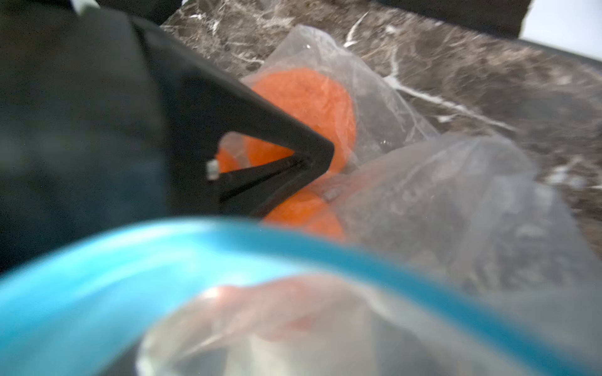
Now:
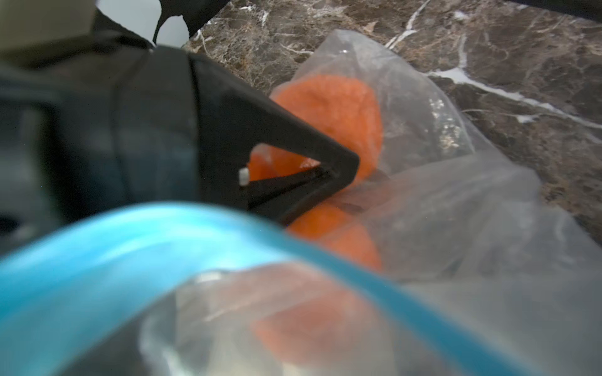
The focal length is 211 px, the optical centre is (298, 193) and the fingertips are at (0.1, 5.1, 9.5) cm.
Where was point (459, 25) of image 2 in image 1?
[390, 38]
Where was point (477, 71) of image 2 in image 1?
[406, 78]
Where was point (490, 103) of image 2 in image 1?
[417, 106]
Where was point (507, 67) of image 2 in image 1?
[429, 75]
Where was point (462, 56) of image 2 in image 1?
[394, 65]
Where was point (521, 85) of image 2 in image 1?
[441, 90]
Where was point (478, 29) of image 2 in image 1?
[405, 42]
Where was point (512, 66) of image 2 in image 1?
[433, 74]
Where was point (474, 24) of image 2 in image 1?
[402, 37]
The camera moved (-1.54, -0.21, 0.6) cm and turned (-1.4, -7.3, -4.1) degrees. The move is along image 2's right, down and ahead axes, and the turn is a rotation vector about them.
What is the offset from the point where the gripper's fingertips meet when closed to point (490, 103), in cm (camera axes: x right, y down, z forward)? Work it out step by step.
Match in image 1: (417, 106)
Lens distortion: small
Without the rotation = (417, 106) rotated by (1.4, 7.3, 4.1) degrees = (464, 102)
Parallax in x = 464 - 490 = -26 px
Pixels from centre = 464 - 298 = 166 px
Depth = (focal length * move right - pixels from centre * move ahead) / parallax = (211 * (-1.54) - 166 * 0.6) / (-26) = (-324.94 - 99.6) / (-26) = -424.54 / (-26) = 16.3 cm
Right of the camera: about 14.9 cm
Down from the camera: about -6.5 cm
Offset = (right, down, depth) - fingertips = (14.9, -6.5, 16.3) - (0.1, 5.1, 9.5) = (14.8, -11.6, 6.8) cm
Between the fingers? no
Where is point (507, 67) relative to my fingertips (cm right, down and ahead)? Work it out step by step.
Match in image 1: (429, 75)
Lens distortion: small
Without the rotation = (429, 75) rotated by (1.4, 7.3, 4.1) degrees = (482, 68)
Parallax in x = 482 - 507 = -25 px
Pixels from centre = 482 - 298 = 184 px
Depth = (focal length * move right - pixels from centre * move ahead) / parallax = (211 * (-1.54) - 184 * 0.6) / (-25) = (-324.94 - 110.4) / (-25) = -435.34 / (-25) = 17.4 cm
Right of the camera: about 17.3 cm
Down from the camera: about -9.7 cm
Offset = (right, down, depth) - fingertips = (17.3, -9.7, 17.4) - (0.1, 5.1, 9.5) = (17.2, -14.8, 7.9) cm
Between the fingers? no
